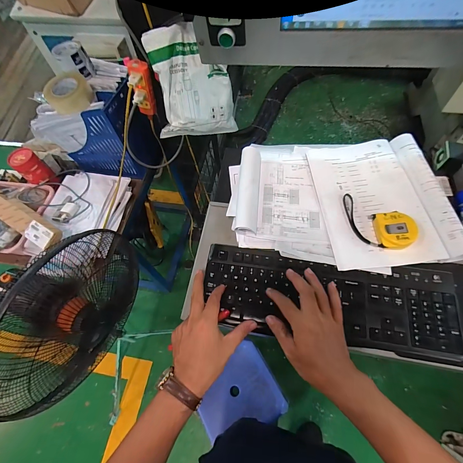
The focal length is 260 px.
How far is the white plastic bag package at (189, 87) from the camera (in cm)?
70.0
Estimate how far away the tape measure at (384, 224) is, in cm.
50.5
